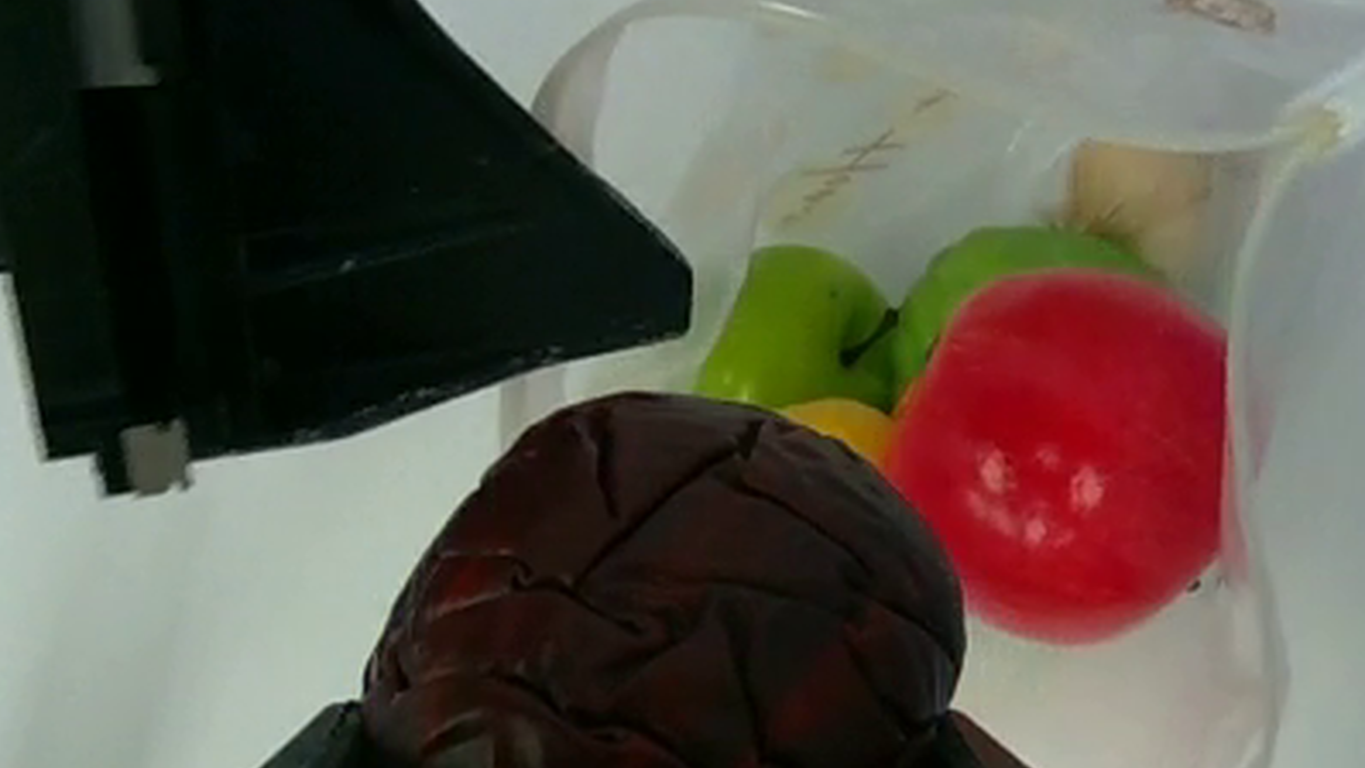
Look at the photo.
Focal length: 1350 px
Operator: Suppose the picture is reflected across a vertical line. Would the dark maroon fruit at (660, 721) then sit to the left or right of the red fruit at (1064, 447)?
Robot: Right
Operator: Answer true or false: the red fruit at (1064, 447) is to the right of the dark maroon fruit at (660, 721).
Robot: True
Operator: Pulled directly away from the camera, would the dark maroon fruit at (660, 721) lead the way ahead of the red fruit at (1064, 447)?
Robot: No
